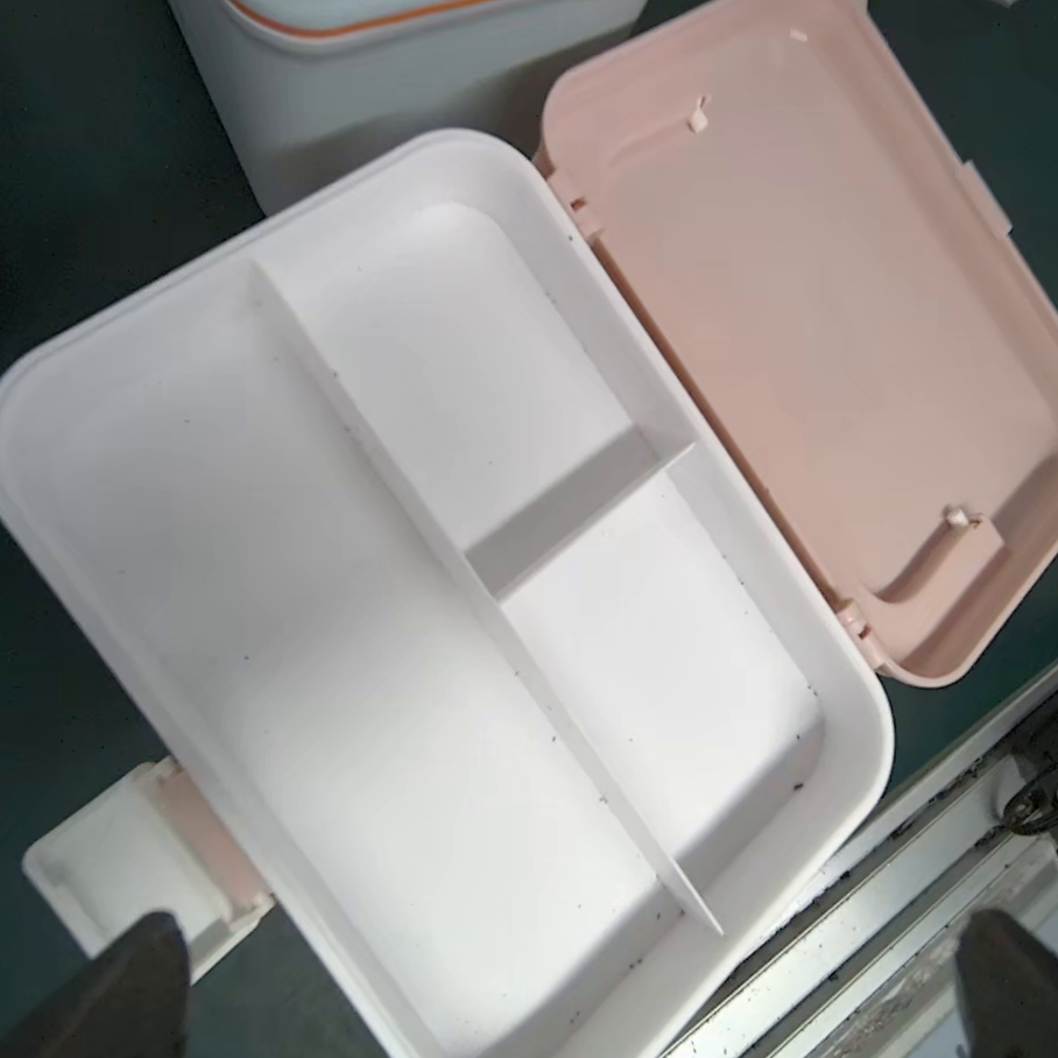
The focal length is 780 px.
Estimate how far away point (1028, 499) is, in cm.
29.9
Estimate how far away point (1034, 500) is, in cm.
29.9
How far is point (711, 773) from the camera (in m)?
0.229
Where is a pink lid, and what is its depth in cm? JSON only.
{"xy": [787, 217], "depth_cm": 28.0}
